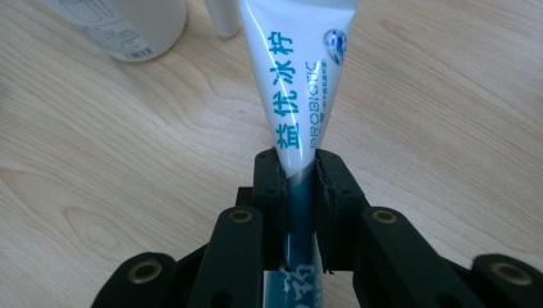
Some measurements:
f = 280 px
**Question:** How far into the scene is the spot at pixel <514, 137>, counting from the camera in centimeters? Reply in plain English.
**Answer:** It's 18.0 cm away.

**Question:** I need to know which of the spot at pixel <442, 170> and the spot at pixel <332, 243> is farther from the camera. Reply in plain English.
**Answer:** Farther: the spot at pixel <442, 170>

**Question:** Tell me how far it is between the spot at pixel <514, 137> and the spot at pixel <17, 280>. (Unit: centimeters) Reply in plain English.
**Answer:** ~33.4 cm

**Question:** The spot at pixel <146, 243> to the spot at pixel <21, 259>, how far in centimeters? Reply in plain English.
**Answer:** Approximately 8.3 cm.

